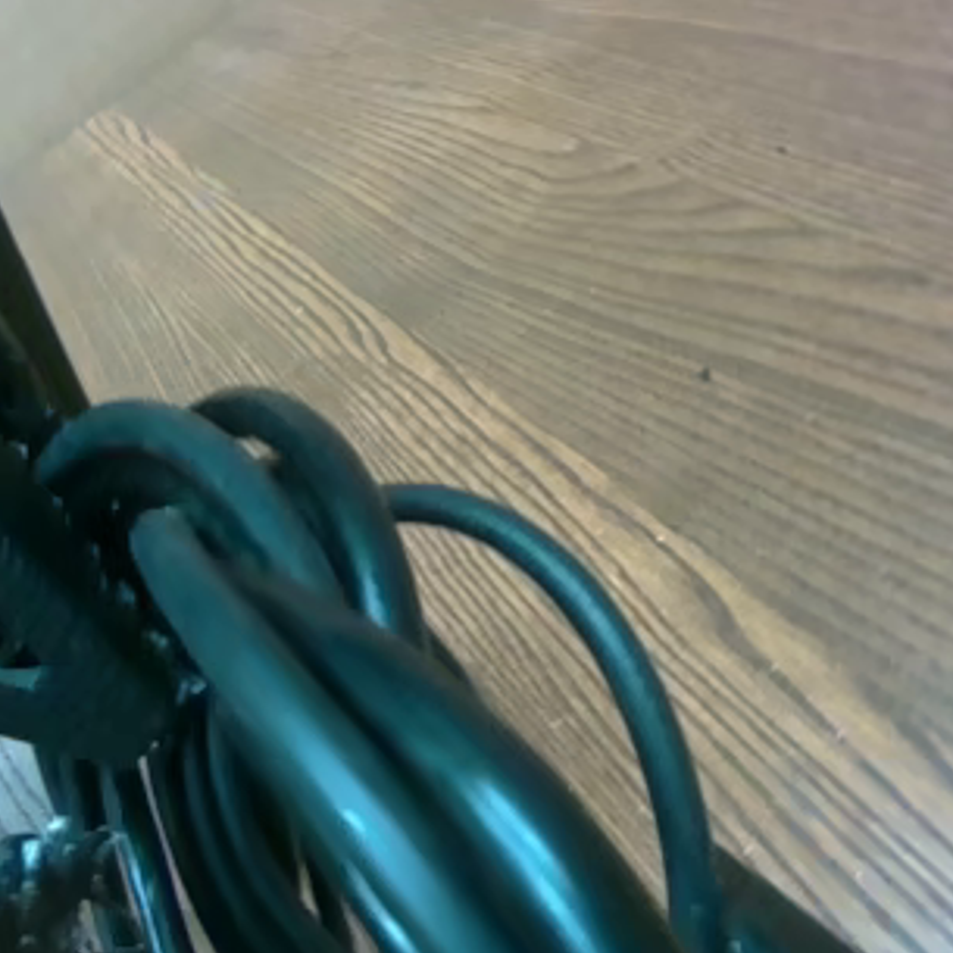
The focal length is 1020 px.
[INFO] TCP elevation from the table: 15.6 centimetres
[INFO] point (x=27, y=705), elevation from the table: 17.0 centimetres
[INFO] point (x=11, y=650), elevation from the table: 17.5 centimetres
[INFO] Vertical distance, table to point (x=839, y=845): 0.0 centimetres
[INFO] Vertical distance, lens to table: 24.0 centimetres
